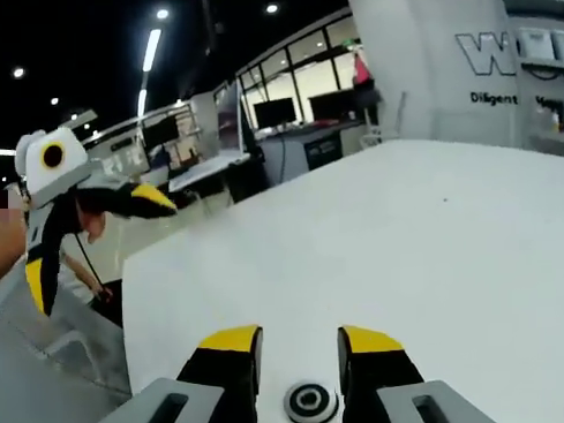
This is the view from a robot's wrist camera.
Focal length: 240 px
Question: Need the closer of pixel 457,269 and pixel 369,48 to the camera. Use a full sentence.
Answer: Between pixel 457,269 and pixel 369,48, the lens is nearest to pixel 457,269.

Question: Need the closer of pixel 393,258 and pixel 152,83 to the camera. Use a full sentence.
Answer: Between pixel 393,258 and pixel 152,83, the lens is nearest to pixel 393,258.

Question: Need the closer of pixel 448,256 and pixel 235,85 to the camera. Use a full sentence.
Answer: Between pixel 448,256 and pixel 235,85, the lens is nearest to pixel 448,256.

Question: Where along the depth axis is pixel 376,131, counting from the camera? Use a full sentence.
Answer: The range from the camera to pixel 376,131 is 218.2 centimetres.

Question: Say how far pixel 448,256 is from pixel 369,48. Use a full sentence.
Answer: The distance from pixel 448,256 to pixel 369,48 is 245.7 centimetres.

